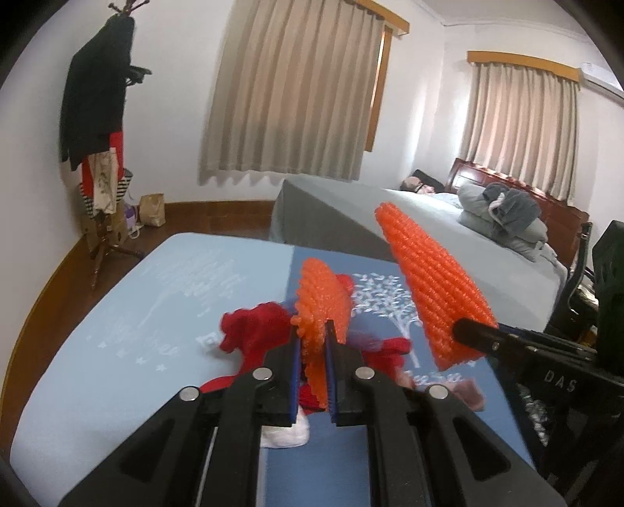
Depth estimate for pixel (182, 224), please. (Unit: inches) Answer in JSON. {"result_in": 69.7}
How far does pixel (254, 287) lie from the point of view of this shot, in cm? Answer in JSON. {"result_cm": 35.1}
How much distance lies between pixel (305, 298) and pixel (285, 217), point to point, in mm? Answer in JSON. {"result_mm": 1560}
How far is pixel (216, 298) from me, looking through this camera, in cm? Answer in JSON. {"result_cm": 31.0}
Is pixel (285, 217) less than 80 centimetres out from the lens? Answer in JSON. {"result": false}
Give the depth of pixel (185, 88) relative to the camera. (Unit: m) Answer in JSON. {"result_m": 1.290}
